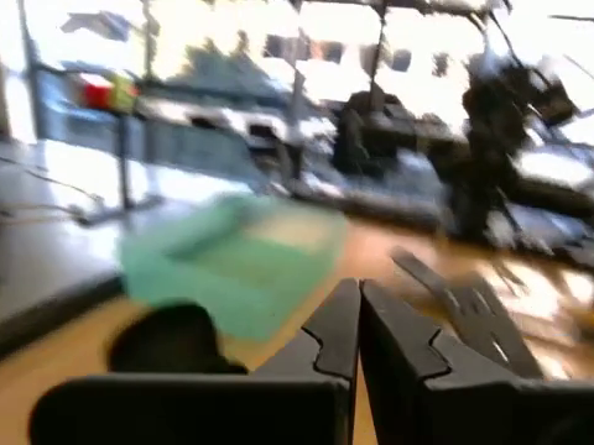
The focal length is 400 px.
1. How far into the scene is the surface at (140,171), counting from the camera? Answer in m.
4.02 m.
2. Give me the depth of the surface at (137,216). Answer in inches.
120 in.
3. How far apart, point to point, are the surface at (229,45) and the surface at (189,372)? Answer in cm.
371 cm.
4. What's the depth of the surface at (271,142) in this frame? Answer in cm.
231 cm.
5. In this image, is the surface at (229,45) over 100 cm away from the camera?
Yes.
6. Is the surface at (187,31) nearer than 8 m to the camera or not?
Yes.
